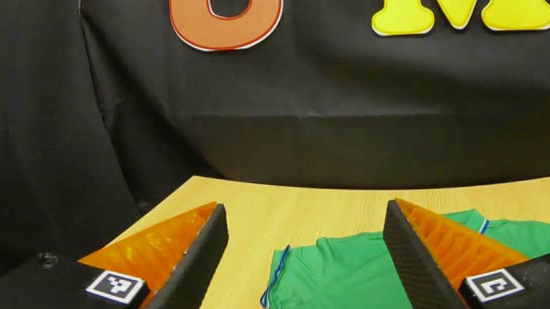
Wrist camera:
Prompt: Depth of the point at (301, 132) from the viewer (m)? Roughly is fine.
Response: 0.64 meters

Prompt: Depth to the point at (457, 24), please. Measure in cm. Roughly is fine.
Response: 44 centimeters

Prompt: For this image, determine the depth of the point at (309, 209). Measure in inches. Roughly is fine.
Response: 24 inches

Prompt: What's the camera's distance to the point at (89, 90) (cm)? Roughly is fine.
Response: 69 centimeters

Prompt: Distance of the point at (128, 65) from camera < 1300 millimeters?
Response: yes

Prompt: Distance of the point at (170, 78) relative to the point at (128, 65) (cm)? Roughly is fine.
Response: 11 centimeters

